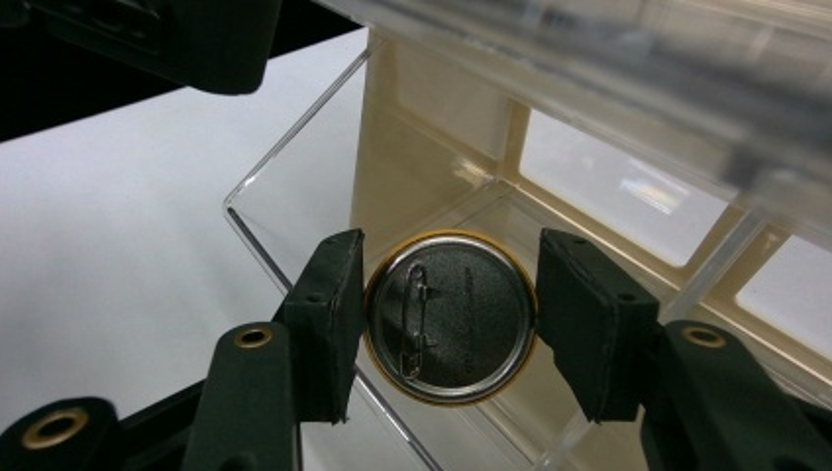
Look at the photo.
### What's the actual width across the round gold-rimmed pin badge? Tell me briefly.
Somewhere near 34 mm.

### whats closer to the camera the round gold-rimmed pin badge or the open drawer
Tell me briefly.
Should be the round gold-rimmed pin badge.

